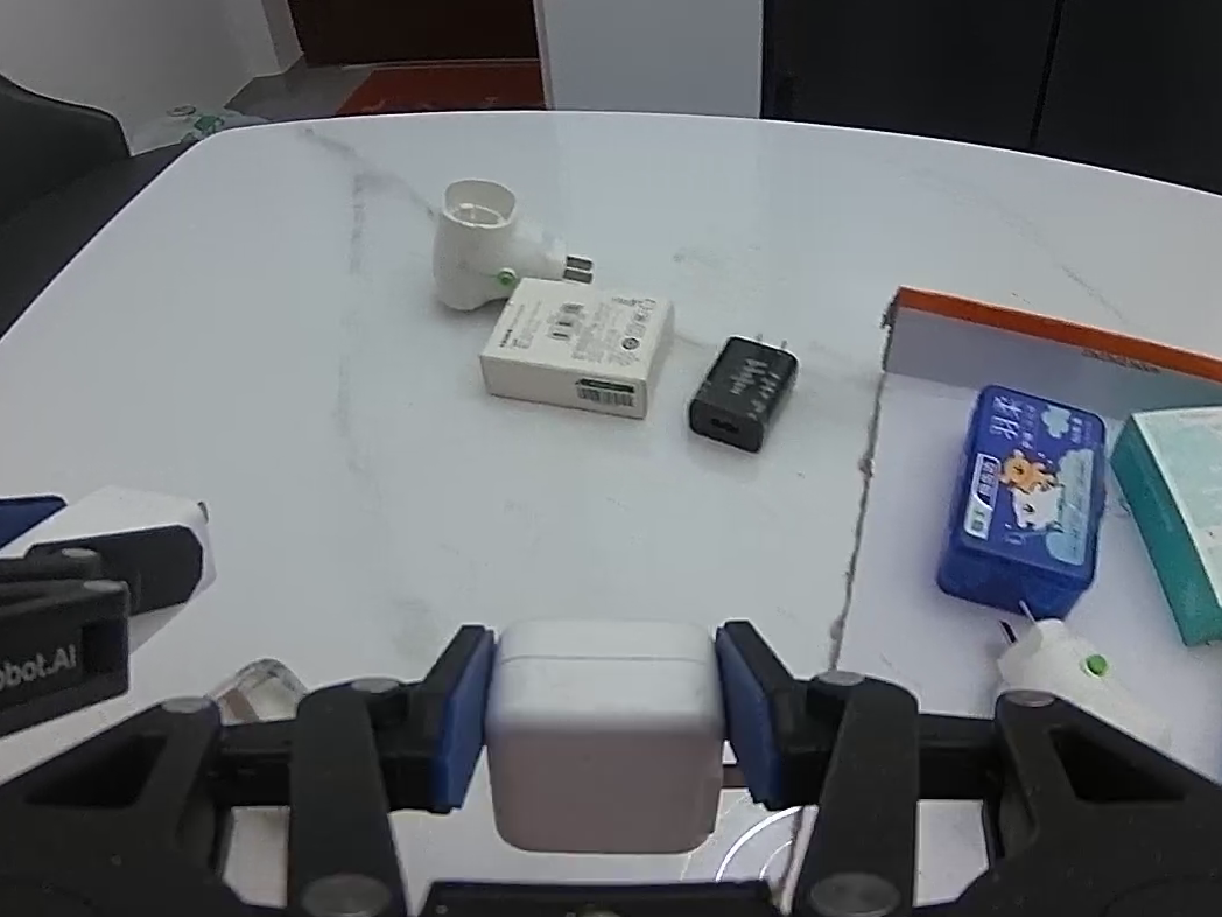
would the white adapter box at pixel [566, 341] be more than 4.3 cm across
Yes.
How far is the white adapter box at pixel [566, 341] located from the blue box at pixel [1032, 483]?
Roughly 20.7 cm.
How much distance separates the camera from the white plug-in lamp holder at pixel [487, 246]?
Roughly 40.7 cm.
